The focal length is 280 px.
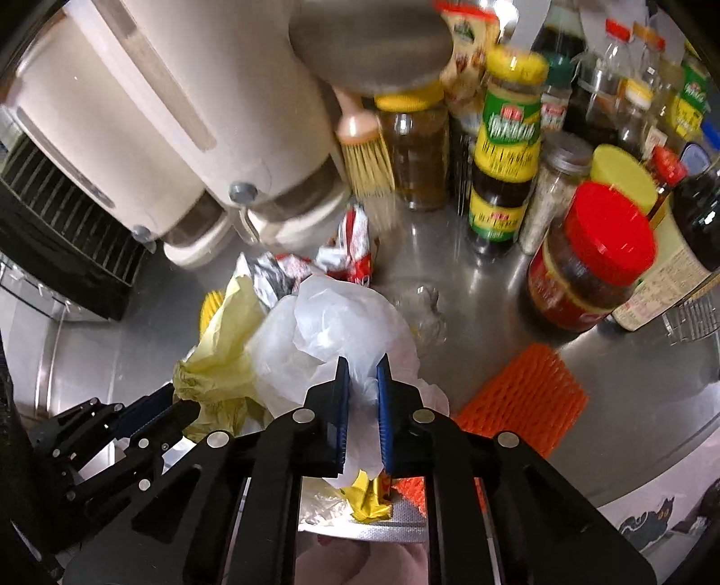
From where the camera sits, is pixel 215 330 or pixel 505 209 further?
pixel 505 209

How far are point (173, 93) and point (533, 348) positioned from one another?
0.323m

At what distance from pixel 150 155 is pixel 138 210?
0.069 m

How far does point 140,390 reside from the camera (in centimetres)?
28.0

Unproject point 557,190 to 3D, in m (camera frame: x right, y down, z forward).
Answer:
(0.150, -0.080, 0.160)

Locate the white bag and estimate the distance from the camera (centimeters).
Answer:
[333, 329], 12.4 centimeters

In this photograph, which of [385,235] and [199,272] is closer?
[385,235]

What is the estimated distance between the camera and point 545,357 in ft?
0.541

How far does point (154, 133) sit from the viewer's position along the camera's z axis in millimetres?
197

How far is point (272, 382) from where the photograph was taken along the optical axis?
14.1 centimetres

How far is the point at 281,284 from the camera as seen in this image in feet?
0.817

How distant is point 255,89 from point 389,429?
22.4cm

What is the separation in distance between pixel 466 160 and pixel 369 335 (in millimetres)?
194

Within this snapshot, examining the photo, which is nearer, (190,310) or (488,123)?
(488,123)

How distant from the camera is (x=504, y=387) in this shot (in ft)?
0.549

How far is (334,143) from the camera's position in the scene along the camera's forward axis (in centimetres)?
25.5

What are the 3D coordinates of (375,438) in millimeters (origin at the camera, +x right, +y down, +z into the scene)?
(7, 63, 110)

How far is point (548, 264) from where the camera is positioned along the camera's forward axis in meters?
0.162
